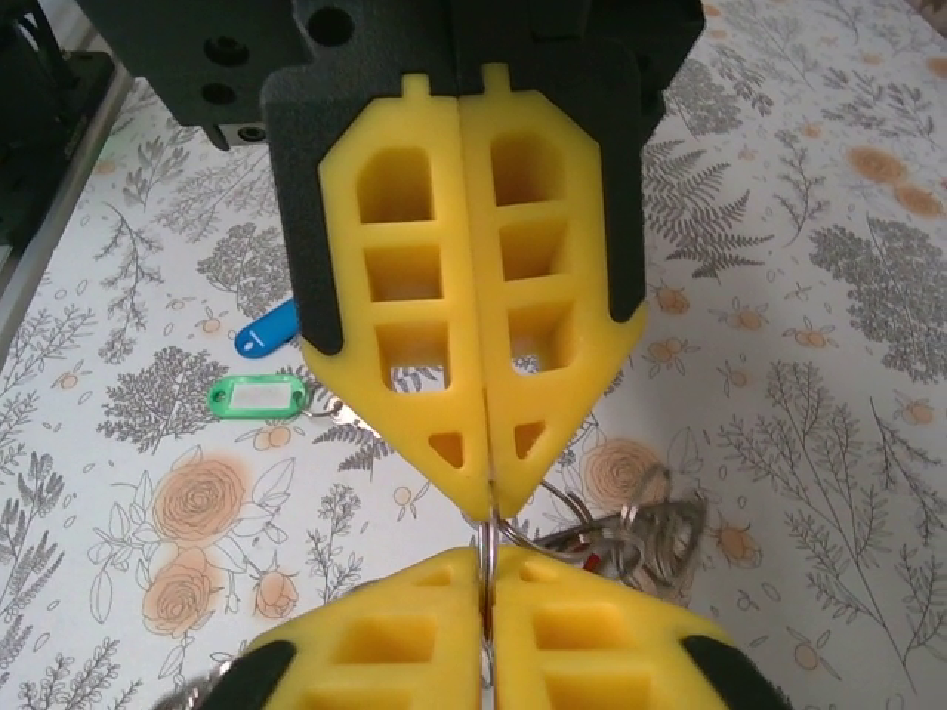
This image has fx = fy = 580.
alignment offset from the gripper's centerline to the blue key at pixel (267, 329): left 111 millimeters, then down 45 millimeters
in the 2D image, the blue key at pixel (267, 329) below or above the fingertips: above
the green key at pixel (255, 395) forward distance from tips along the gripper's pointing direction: 182 millimeters
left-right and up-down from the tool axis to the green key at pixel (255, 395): left 110 millimeters, then down 68 millimeters
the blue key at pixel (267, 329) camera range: 304 millimeters
